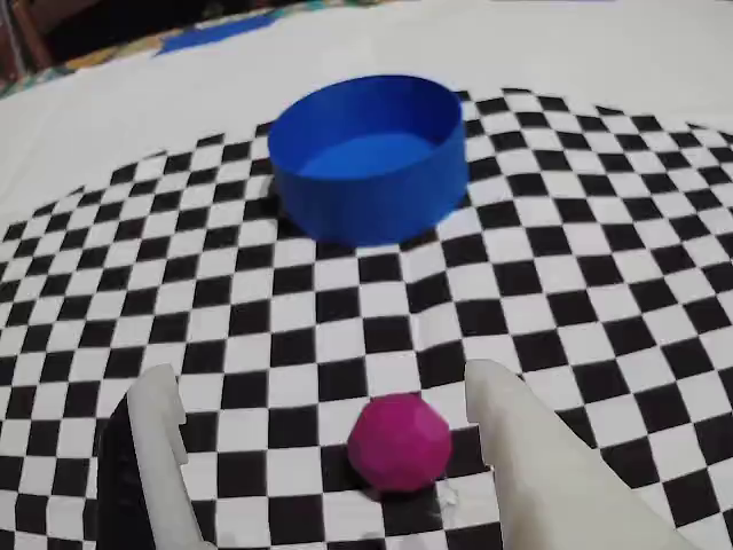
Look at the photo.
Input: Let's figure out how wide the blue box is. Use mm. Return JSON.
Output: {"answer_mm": 91}
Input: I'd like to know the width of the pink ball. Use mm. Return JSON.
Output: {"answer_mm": 33}
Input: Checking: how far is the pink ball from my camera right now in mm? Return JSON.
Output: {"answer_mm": 187}
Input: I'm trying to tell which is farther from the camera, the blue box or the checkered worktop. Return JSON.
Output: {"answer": "blue box"}
